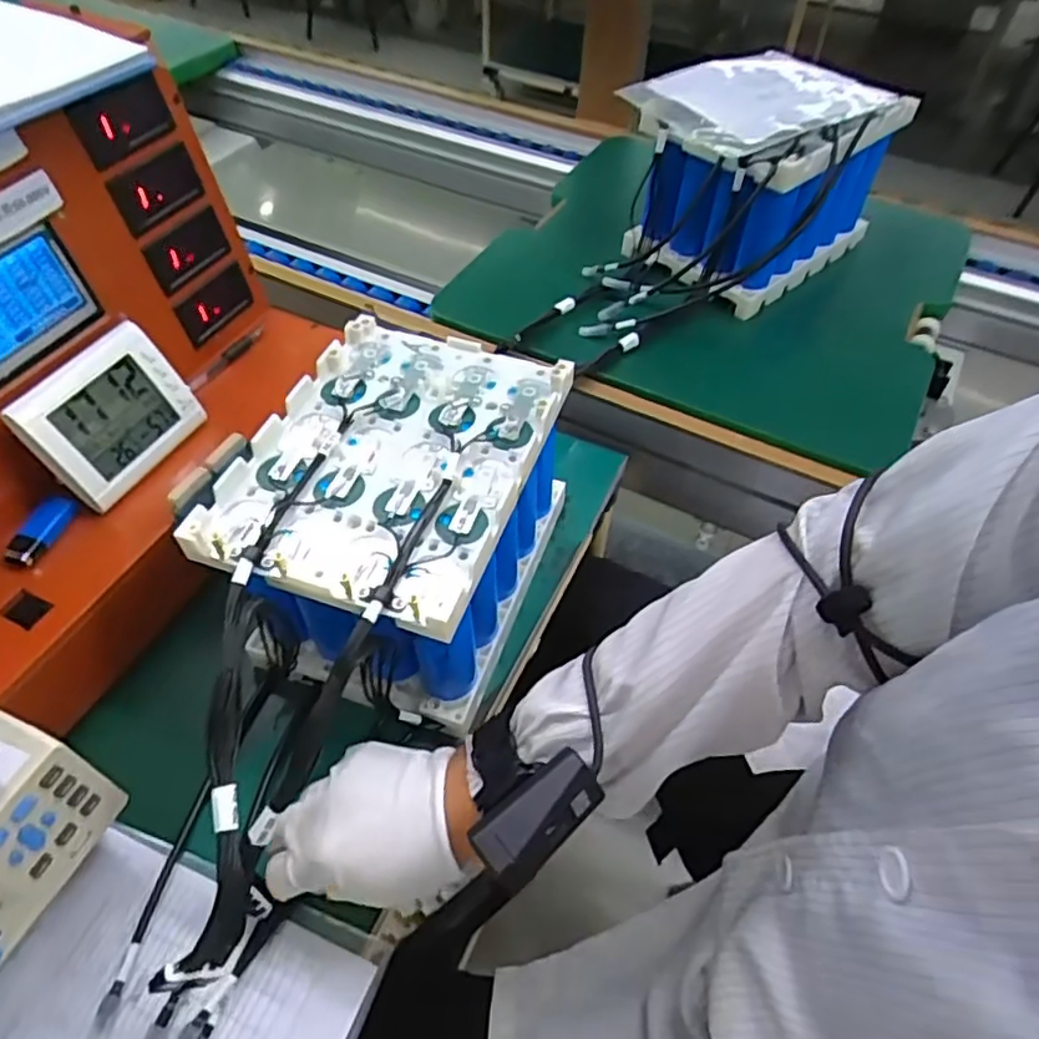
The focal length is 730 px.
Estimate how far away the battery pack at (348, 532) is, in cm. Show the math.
Edge pixels: (458, 340), (321, 656)
Physical span ≈ 25.0 cm
Span in pixels = √((458 - 321)² + (656 - 340)²) = 344 px
Distance from the camera = focal length · physical span / span in pixels = 730 · 25.0 / 344 = 53.1 cm
